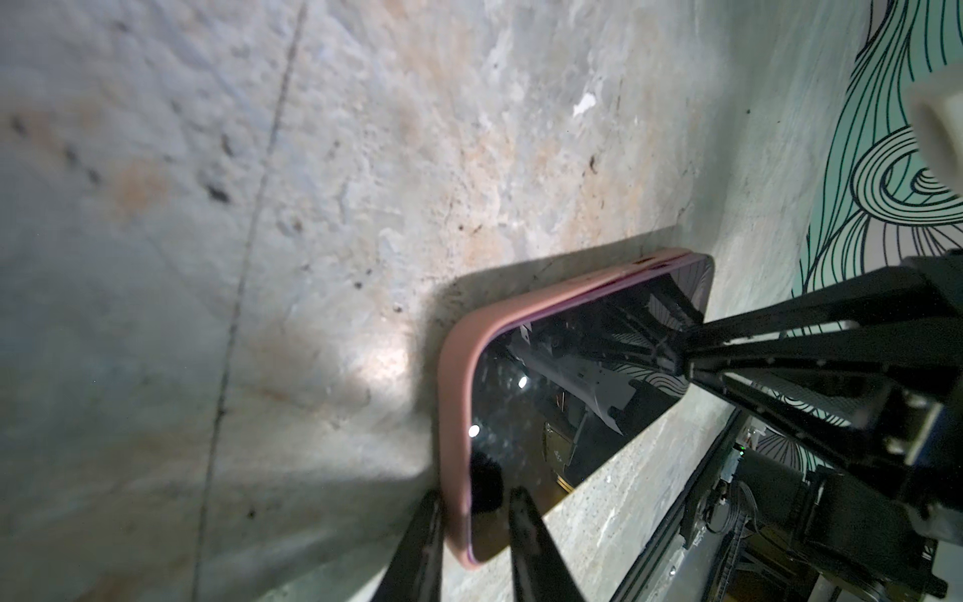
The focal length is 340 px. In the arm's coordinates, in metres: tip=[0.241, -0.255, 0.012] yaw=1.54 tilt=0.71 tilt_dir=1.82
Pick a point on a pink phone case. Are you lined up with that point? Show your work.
Pink phone case: pixel (454, 417)
Spot straight below the gripper: (471, 505)
Gap right in the image ~ -0.007 m
Gap up in the image ~ 0.029 m
Image right, in the arm's axes = (cos(yaw), sin(yaw)) = (cos(1.54), sin(1.54)) = (0.031, 1.000)
Image up, in the arm's axes = (-sin(yaw), cos(yaw)) = (-1.000, 0.031)
Move = gap right * image right + gap up * image up = -0.007 * (0.031, 1.000) + 0.029 * (-1.000, 0.031) = (-0.029, -0.006) m
New position = tip + move = (0.241, -0.255) + (-0.029, -0.006) = (0.212, -0.261) m
Distance to move = sqrt((-0.029)**2 + (-0.006)**2) = 0.030 m
Lined up (within 0.02 m)? 0.030 >= 0.02, so no
